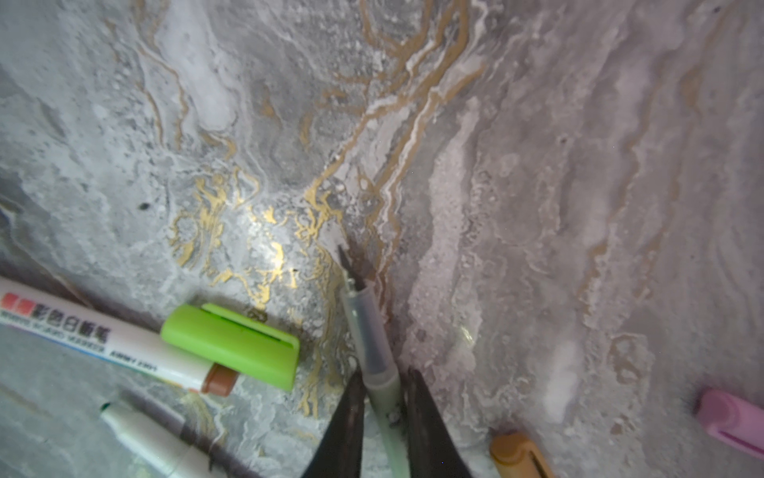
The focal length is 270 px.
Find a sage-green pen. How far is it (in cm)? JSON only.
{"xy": [380, 374], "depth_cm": 8.5}
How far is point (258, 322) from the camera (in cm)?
8.7
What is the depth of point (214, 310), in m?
0.085
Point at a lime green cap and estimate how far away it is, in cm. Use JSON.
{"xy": [211, 331], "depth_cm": 8.1}
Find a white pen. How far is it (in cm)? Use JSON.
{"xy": [171, 455], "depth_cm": 9.3}
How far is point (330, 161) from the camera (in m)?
0.080
